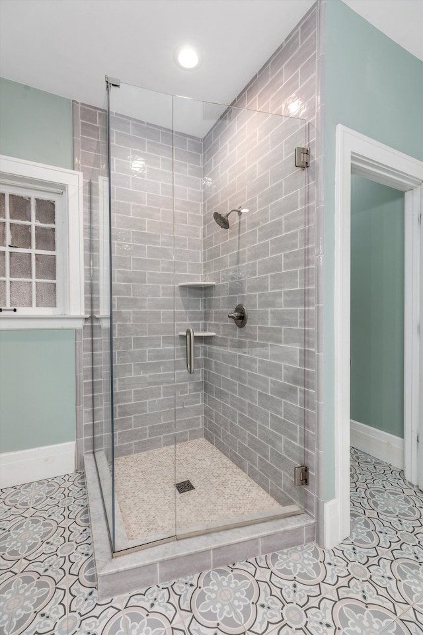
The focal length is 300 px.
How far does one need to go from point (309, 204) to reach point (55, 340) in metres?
1.85

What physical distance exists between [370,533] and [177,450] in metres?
1.04

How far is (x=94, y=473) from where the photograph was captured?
198 centimetres

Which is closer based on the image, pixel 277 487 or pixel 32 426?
pixel 277 487

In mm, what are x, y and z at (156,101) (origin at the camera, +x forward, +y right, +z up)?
(1458, -263, 1042)

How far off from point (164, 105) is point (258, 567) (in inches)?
85.1

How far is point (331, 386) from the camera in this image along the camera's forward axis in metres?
1.46

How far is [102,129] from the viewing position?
1.62 m

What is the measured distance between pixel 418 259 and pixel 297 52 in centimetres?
139

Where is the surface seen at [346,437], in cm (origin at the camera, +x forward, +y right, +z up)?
(149, 67, -59)

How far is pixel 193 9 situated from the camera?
1519 mm

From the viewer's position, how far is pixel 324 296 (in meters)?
1.44

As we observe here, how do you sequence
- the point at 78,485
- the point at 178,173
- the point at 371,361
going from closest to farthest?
the point at 178,173, the point at 78,485, the point at 371,361

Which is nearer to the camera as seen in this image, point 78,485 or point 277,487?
point 277,487

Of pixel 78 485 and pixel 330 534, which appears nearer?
pixel 330 534

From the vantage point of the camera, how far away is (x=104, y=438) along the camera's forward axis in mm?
1661

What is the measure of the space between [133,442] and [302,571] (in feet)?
3.01

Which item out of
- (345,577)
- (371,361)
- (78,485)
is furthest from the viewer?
(371,361)

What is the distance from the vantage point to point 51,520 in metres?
1.63

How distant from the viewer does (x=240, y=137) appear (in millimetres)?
1730

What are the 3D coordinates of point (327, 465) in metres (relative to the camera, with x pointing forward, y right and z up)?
(1.44, 0.55, -0.71)

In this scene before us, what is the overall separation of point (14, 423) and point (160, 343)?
1.33 m

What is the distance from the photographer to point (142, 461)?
1.49 meters
